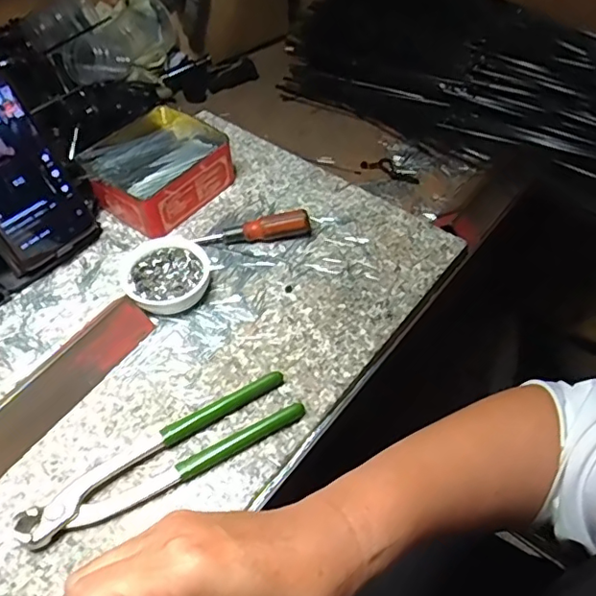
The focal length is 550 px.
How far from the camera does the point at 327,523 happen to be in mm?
248

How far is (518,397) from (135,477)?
0.27m

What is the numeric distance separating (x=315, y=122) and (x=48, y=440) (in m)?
0.47

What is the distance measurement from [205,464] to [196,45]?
580 millimetres

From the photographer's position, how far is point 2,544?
363 mm

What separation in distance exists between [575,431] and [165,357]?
305mm

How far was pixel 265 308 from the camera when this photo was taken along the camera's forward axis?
48.2 centimetres

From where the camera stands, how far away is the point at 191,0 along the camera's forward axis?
70.0cm

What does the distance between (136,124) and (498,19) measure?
423 millimetres

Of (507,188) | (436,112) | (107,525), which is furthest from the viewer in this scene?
(436,112)

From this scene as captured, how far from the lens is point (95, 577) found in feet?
0.72

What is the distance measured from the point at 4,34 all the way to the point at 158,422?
52.4 centimetres

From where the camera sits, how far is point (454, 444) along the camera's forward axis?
0.31 metres

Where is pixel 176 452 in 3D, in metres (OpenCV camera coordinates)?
(-0.088, 0.112, 0.400)

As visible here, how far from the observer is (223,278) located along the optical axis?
50.5 cm

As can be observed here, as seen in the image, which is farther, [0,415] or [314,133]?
[314,133]

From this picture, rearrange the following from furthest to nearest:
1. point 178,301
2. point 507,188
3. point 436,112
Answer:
point 436,112 > point 507,188 > point 178,301

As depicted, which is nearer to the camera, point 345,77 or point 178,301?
point 178,301

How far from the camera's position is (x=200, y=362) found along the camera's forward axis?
1.468 feet

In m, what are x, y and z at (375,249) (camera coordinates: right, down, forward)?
(0.074, -0.046, 0.526)

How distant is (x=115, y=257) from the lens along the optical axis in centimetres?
52.4

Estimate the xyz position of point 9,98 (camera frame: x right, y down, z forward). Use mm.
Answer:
(-229, -158, 458)

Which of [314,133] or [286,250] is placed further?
[314,133]
